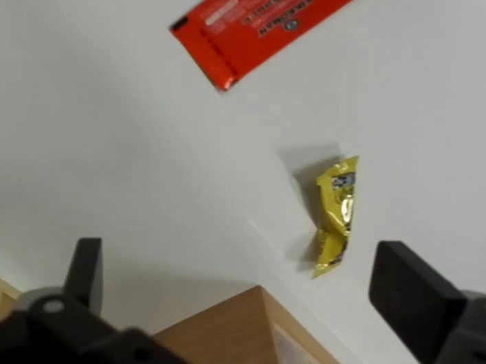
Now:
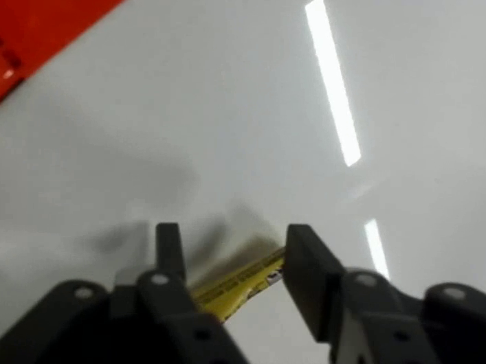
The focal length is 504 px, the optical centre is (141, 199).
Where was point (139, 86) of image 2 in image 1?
[297, 82]
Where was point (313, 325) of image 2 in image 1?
on the gripper
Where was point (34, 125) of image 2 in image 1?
[240, 100]
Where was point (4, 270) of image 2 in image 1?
[217, 171]
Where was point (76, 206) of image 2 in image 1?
[258, 142]
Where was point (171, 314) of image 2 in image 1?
on the gripper
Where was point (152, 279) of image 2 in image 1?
on the gripper
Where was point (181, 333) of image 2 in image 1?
on the gripper
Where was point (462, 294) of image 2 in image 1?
on the gripper
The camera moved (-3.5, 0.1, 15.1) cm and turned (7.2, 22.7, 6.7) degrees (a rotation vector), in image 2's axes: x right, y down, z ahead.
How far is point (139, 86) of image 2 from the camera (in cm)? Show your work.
In image 1: (297, 82)
Lens distortion: small
Corrected for the turn = (297, 82) rotated by (-7.2, -22.7, -6.7) degrees = (81, 146)
Shift in y = 146 − 86 = 60 px
Pixels from centre = 146 − 199 = -53 px
Depth = (focal length × move down − pixels from centre × move ahead) ÷ shift = (504 × 0.1 − (-53) × 15.1) ÷ 60 = (50.4 − (-800.3)) ÷ 60 = 850.7 ÷ 60 = 14.2 cm
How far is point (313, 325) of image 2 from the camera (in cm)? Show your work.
In image 1: it moves with the camera, so can't triangulate
Depth by eye ≈ 14.1 cm
